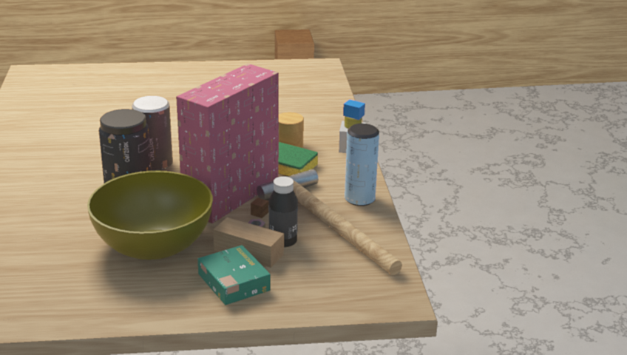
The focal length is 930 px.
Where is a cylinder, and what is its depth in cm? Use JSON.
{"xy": [291, 129], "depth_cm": 172.2}
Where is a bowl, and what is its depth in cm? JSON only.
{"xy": [150, 212], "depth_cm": 150.8}
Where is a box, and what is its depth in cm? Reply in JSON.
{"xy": [231, 135], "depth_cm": 148.8}
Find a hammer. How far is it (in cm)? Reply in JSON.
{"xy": [335, 220], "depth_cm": 149.2}
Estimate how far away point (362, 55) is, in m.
4.262
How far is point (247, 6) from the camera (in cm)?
406.1
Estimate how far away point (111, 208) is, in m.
1.475
